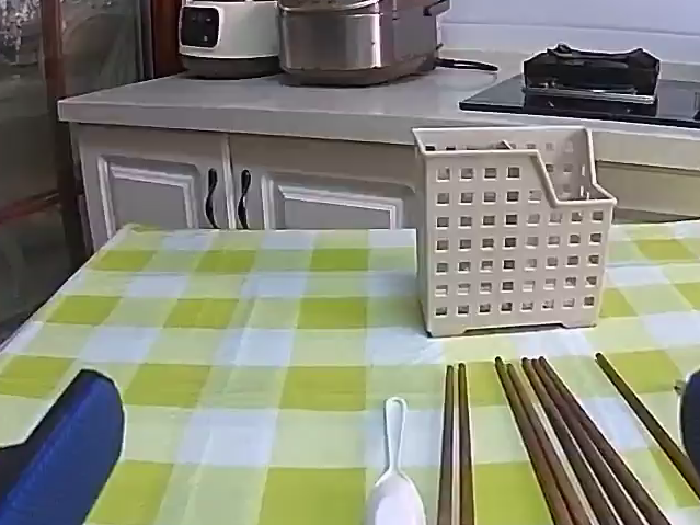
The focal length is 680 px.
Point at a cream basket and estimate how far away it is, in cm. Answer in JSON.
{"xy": [511, 250], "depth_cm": 49.7}
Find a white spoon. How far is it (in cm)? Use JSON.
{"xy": [392, 518], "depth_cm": 30.3}
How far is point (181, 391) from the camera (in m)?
0.436
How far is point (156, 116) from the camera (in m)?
1.079
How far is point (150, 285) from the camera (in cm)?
60.2
